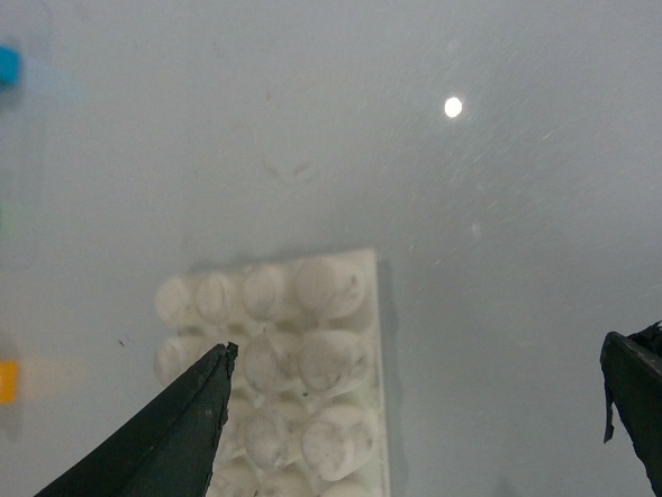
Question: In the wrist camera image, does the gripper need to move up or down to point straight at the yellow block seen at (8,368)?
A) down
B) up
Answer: A)

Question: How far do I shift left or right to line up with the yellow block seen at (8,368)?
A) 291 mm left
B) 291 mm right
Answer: A)

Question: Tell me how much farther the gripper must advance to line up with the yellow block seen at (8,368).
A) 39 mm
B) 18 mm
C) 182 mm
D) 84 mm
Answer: C)

